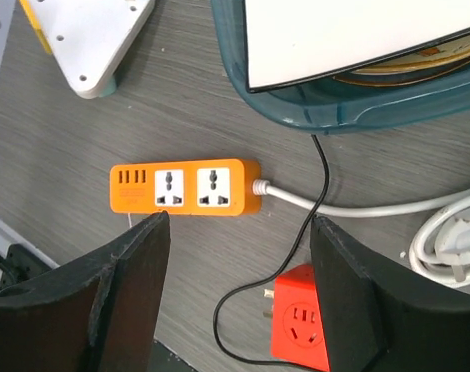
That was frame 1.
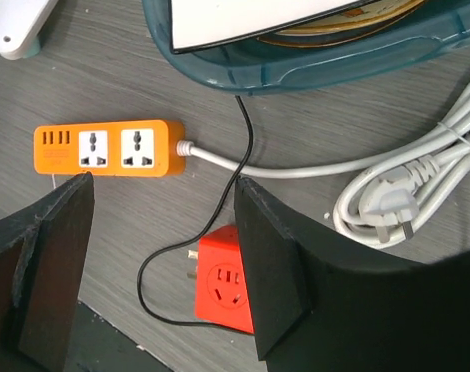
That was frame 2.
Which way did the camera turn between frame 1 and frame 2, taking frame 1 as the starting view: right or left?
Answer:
right
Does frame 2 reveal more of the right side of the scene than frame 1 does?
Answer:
yes
